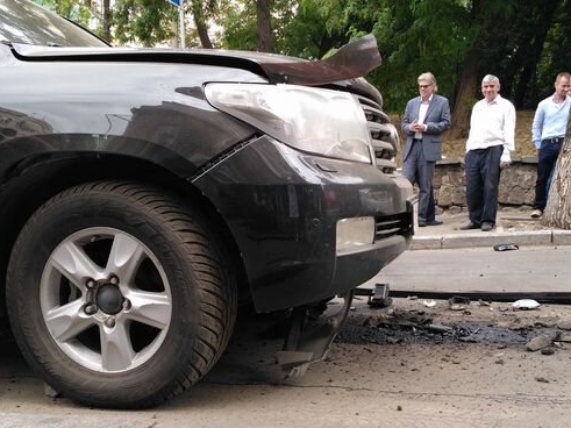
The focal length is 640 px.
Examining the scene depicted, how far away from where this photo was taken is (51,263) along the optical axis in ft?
8.16

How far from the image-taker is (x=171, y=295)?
2.39m

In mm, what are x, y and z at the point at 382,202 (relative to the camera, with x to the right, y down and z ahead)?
(401, -46, 2652)

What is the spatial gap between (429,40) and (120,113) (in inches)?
504

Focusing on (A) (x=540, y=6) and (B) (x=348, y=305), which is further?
(A) (x=540, y=6)

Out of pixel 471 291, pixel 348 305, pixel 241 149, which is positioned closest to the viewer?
pixel 241 149

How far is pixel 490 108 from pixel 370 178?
606 cm

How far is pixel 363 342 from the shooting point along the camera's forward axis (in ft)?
11.3

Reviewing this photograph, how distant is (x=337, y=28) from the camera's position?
14.3 m

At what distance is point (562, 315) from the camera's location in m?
3.94

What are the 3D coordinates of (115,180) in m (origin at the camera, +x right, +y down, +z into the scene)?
(-0.68, -0.13, 2.52)

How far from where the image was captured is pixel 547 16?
1773 centimetres

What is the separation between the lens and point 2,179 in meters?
2.48

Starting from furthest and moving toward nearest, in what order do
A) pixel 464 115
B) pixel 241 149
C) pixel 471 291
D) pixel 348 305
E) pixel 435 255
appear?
pixel 464 115 > pixel 435 255 > pixel 471 291 > pixel 348 305 > pixel 241 149

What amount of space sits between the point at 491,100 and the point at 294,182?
6.53m

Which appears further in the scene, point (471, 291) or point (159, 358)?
point (471, 291)

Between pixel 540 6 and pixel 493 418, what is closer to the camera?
pixel 493 418

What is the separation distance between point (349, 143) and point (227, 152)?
569mm

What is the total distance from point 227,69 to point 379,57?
74 centimetres

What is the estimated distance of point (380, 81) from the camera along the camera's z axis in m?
16.0

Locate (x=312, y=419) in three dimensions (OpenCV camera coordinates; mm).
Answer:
(102, 787, 2440)

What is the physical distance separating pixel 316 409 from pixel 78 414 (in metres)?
0.94

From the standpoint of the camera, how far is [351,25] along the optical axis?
14504 mm
